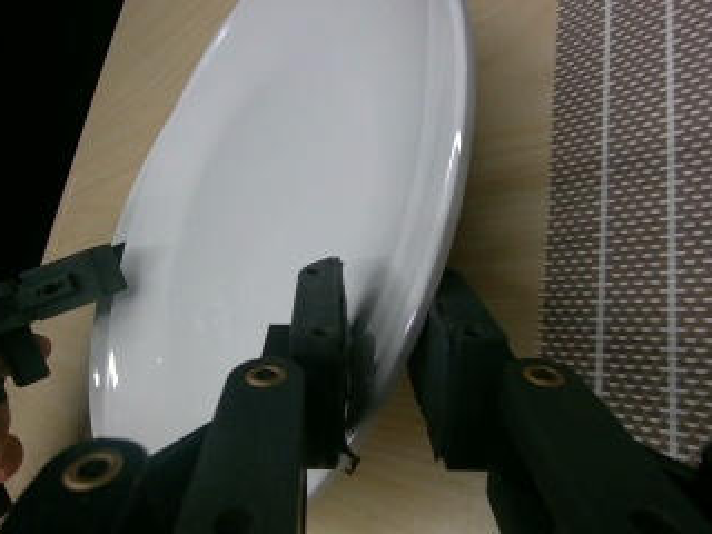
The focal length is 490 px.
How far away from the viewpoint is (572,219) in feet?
0.379

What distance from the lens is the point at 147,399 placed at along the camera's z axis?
0.199m

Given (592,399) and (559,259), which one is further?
(559,259)

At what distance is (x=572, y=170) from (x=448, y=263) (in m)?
0.039

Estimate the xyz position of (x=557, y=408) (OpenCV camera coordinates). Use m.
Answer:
(0.025, 0.018, 0.061)

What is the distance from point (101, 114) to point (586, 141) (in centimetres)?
47.8

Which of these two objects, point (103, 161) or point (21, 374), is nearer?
point (21, 374)

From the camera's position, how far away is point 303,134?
17.2cm

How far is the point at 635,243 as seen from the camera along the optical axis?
4.13 inches

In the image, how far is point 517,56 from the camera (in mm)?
140

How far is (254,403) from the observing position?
0.198ft

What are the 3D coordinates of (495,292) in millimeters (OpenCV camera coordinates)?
(35, 6, 124)

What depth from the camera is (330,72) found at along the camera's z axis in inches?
6.44

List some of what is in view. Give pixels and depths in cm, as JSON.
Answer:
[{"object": "tilted plate", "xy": [297, 143], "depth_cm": 17.4}]

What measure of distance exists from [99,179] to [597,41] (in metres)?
0.397

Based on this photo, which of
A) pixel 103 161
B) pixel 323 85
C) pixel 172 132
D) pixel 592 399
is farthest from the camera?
pixel 103 161

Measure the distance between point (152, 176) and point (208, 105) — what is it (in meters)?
0.051

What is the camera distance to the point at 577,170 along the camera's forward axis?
118 mm
